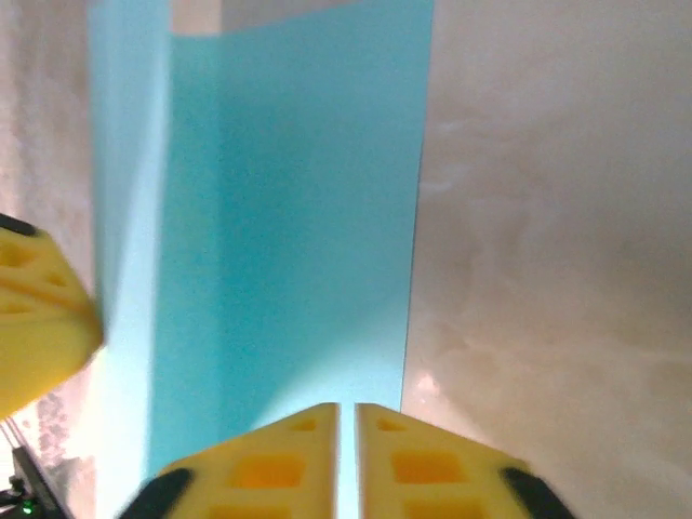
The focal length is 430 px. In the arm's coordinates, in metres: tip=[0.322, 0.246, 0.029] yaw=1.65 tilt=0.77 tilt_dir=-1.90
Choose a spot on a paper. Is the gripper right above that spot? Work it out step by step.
Paper: at (292, 216)
Where the gripper would land: (400, 393)
Offset right in the picture ≈ -0.038 m
Offset up in the picture ≈ 0.043 m
Picture right, in the arm's axes = (cos(yaw), sin(yaw)) = (cos(1.65), sin(1.65)) = (-0.079, 0.997)
Picture up, in the arm's axes = (-sin(yaw), cos(yaw)) = (-0.997, -0.079)
Move = offset right · picture right + offset up · picture up = -0.038 · (-0.079, 0.997) + 0.043 · (-0.997, -0.079) = (-0.040, -0.041) m
New position = tip + move = (0.322, 0.246) + (-0.040, -0.041) = (0.282, 0.205) m
Length of the move = √((-0.040)² + (-0.041)²) = 0.057 m
Lined up (within 0.02 m)? 0.057 ≥ 0.02, so no
